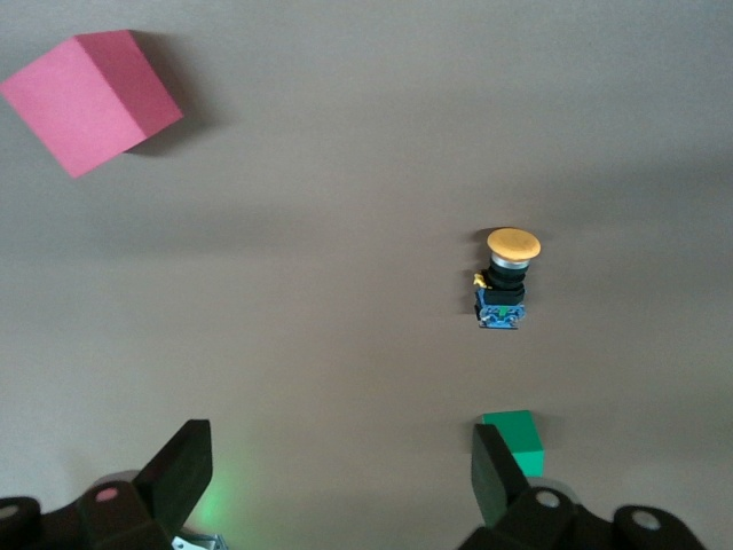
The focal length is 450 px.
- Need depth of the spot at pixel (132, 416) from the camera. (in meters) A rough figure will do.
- It's roughly 0.48 m from the lens.
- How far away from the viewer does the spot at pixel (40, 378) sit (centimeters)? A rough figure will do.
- The spot at pixel (40, 378) sits about 45 cm away.
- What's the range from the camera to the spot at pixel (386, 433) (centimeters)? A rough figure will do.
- Its depth is about 48 cm.
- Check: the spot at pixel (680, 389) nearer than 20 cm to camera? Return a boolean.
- false
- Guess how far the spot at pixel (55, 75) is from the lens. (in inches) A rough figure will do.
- The camera is 9 in from the spot at pixel (55, 75).
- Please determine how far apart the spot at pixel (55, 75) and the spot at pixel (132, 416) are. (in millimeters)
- 361 mm or so.
